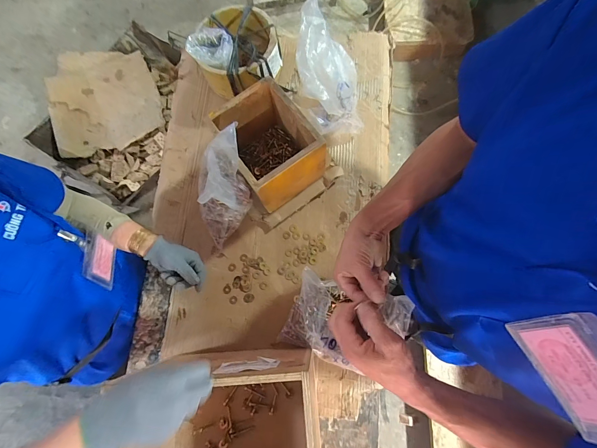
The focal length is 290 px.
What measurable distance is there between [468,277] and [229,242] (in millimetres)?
543

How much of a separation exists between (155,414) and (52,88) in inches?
67.88

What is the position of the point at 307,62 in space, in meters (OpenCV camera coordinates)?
(0.018, -0.314, 0.573)

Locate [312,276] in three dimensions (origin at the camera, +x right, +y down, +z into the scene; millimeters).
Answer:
(31, 117, 647)

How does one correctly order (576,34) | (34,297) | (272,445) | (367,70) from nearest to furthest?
(576,34) → (34,297) → (272,445) → (367,70)

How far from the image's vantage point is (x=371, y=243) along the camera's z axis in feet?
1.506

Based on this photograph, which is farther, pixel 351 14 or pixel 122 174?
pixel 351 14

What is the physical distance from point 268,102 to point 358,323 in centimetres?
51.8

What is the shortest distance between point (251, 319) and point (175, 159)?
46.8 centimetres

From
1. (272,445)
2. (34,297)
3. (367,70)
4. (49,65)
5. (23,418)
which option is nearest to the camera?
(34,297)

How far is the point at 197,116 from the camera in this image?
0.816m

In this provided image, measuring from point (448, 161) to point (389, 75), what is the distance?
19.23 inches

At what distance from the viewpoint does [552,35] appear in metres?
0.234

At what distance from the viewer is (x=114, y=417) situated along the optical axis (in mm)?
306

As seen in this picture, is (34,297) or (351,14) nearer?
(34,297)

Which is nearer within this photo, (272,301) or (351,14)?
(272,301)

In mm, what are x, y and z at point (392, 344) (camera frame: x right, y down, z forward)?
(116, 149, 363)

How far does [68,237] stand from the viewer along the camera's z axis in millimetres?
479

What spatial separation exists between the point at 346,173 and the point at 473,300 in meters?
0.472

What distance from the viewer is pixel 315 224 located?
72.9cm

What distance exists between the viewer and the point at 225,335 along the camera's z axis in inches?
26.72

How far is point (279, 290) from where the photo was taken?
69.7cm

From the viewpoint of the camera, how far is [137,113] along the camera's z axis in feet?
4.740
